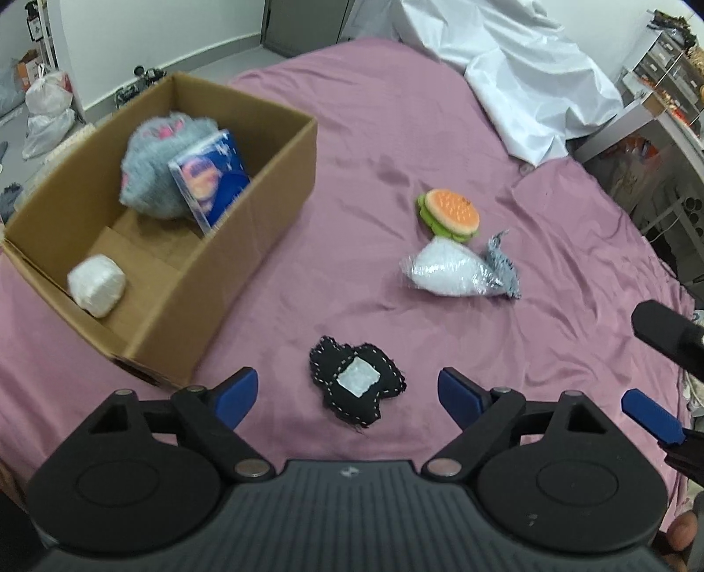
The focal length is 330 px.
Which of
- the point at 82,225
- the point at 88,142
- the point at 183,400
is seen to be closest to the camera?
the point at 183,400

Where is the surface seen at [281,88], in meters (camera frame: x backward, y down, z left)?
(-0.345, -0.255, 0.083)

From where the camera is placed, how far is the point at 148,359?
0.435ft

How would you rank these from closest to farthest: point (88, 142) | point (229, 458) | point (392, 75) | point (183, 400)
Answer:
point (229, 458), point (183, 400), point (88, 142), point (392, 75)

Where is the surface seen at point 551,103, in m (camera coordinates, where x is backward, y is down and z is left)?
(-0.490, -0.389, -0.416)

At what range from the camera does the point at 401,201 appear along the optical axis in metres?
0.301

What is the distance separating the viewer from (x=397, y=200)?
0.301 meters

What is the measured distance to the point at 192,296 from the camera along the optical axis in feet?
0.509

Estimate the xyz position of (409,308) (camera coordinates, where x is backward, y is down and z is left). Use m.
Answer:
(-0.257, 0.012, -0.048)

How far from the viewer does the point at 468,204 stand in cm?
28.6

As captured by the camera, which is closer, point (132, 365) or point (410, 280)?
point (132, 365)

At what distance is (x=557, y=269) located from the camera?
31.4 centimetres

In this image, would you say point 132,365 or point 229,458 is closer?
point 229,458

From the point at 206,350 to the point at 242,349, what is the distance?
0.089ft

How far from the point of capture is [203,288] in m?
0.164

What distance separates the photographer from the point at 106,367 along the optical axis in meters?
0.189

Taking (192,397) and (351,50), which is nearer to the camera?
(192,397)

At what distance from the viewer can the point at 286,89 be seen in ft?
1.129

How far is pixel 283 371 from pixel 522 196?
33.4 cm

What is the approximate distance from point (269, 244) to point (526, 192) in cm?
32.2

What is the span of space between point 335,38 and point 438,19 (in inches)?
30.58

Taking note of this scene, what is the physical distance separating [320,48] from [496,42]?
884 mm

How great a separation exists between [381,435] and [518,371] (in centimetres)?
12.9
